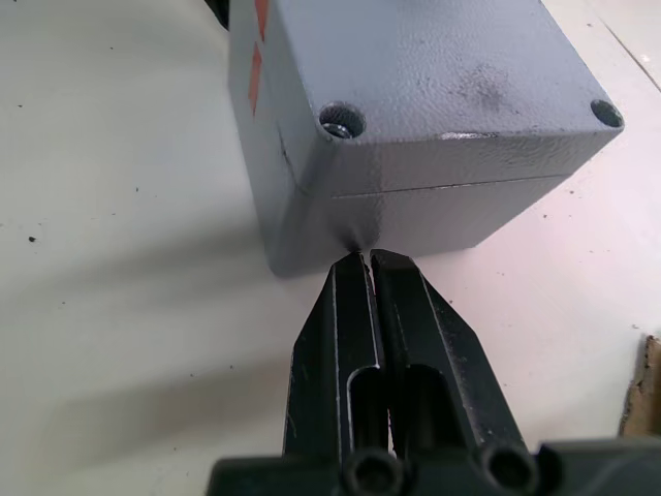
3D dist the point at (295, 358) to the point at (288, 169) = 3.5 cm.
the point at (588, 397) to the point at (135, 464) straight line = 11.4 cm.
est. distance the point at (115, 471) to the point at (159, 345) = 2.5 cm.
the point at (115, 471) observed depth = 7.7 cm.
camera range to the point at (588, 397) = 11.2 cm.
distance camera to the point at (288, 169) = 7.7 cm.
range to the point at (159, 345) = 9.0 cm.
